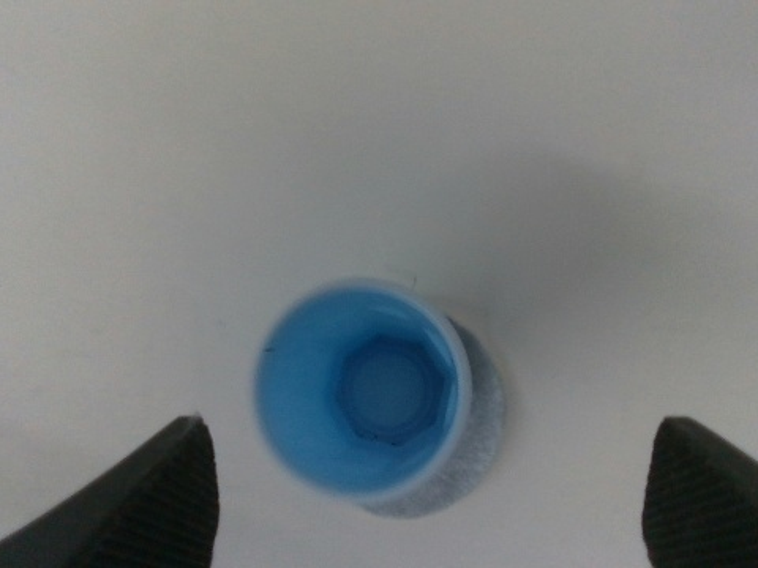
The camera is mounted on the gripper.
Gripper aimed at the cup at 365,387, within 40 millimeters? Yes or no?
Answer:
no
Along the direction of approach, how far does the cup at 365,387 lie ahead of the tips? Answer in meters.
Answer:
Looks like 0.16 meters.
